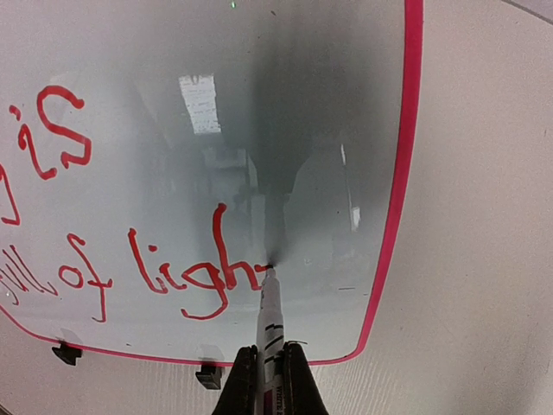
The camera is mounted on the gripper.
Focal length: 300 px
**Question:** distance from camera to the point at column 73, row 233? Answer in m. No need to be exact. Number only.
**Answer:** 0.14

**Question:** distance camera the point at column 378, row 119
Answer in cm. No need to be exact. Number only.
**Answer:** 10

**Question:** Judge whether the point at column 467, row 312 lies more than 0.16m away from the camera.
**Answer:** Yes

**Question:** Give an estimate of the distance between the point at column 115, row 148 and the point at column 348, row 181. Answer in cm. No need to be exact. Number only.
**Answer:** 9

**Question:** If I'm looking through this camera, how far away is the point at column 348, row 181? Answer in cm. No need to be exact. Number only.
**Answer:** 11

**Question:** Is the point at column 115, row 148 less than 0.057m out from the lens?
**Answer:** No

